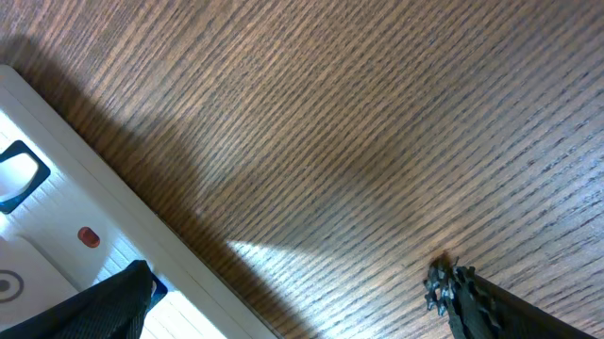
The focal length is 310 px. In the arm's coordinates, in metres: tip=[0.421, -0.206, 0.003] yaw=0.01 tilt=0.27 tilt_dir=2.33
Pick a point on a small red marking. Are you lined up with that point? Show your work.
Small red marking: at (89, 236)
Going straight down, the gripper lands at: (305, 258)
Offset right in the image ≈ -0.068 m
Offset up in the image ≈ 0.011 m
Image right, in the arm's axes = (cos(yaw), sin(yaw)) = (cos(0.01), sin(0.01)) = (1.000, 0.010)
Image up, in the arm's axes = (-sin(yaw), cos(yaw)) = (-0.010, 1.000)
Move = offset right × image right + offset up × image up = -0.068 × (1.000, 0.010) + 0.011 × (-0.010, 1.000) = (-0.068, 0.010) m
New position = tip + move = (0.421, -0.206) + (-0.068, 0.010) = (0.353, -0.196) m
Distance to move = √((-0.068)² + 0.010²) = 0.069 m
Lined up (within 0.02 m)? 0.069 ≥ 0.02, so no
